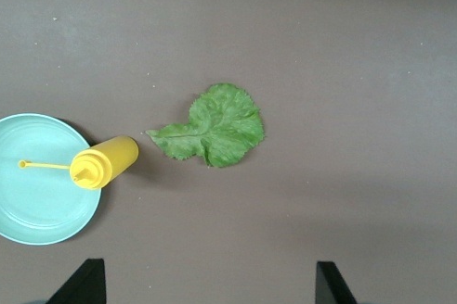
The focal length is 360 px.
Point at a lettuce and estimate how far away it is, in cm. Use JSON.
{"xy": [216, 125], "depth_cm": 53.8}
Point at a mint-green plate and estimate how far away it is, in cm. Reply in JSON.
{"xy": [21, 202], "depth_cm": 54.9}
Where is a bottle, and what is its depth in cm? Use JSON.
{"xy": [104, 163], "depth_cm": 42.4}
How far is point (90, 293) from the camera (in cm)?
13.5
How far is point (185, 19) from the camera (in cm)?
53.0
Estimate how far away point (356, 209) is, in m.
0.568
